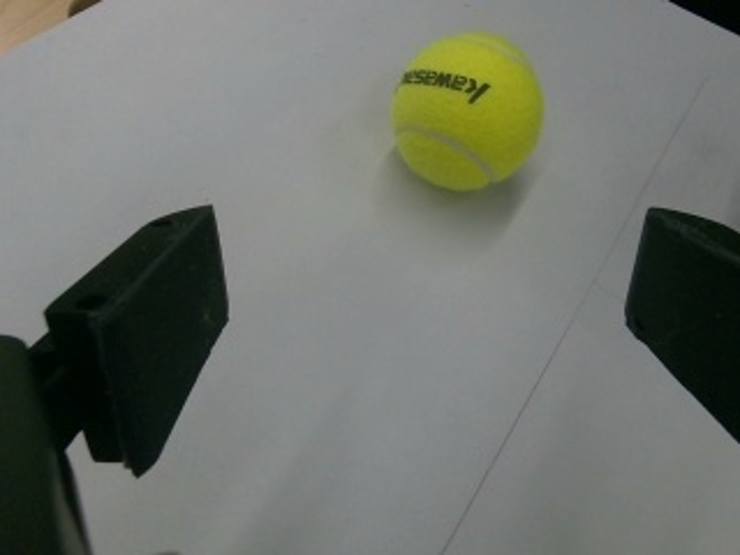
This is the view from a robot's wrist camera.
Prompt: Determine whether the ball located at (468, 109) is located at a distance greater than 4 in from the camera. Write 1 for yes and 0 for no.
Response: 1

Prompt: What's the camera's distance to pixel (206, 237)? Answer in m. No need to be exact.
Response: 0.09 m

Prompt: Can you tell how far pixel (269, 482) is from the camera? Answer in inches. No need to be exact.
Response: 7 in

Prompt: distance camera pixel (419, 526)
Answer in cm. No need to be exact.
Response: 17 cm

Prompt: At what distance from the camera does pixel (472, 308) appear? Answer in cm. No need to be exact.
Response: 21 cm

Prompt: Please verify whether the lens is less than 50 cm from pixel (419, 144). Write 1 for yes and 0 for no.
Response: 1

